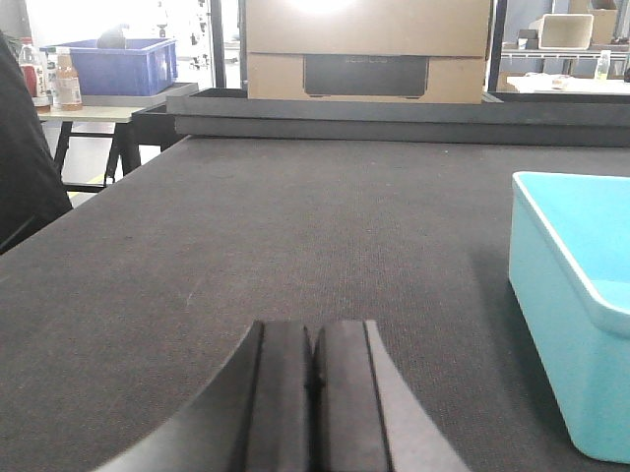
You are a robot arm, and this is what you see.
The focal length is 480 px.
1. What's the distance from my viewpoint to the dark blue crate at pixel (119, 67)? Measure in cm.
~173.0 cm.
2. How far does the point at (299, 222) lie from the point of view of this shot? Measure in cm.
~60.6 cm.
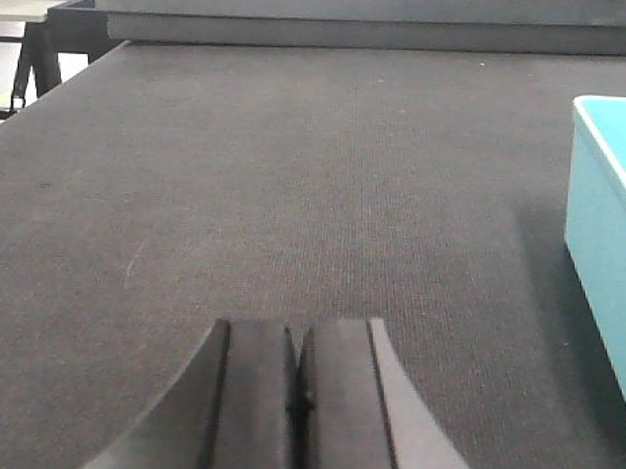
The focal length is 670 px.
3. What's the distance from my viewpoint to the point at (199, 319)? Measure in cm.
~39.2 cm.
4. How far does the point at (254, 235) lie from the point of view of this shot? Measure in cm.
~48.4 cm.
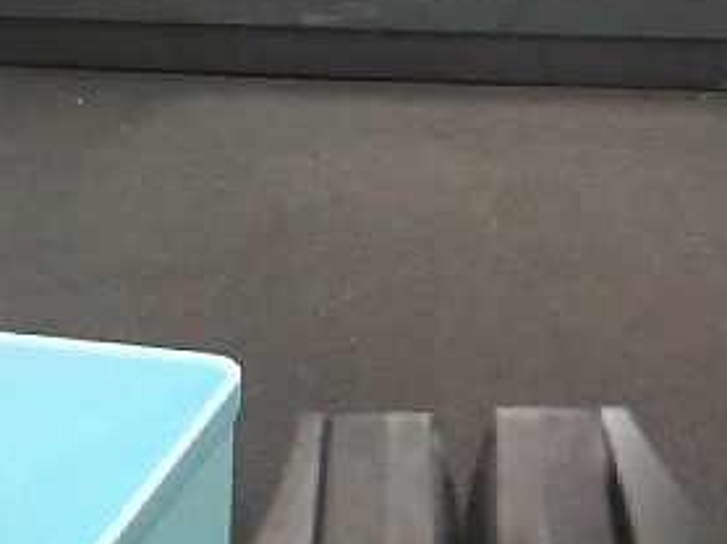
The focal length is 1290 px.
5. What's the distance from my viewpoint to the point at (254, 456)? Measure in cm.
~55.9 cm.
6. How far does the point at (665, 401) lie from the point of view of this shot? Measure in cm.
~58.3 cm.
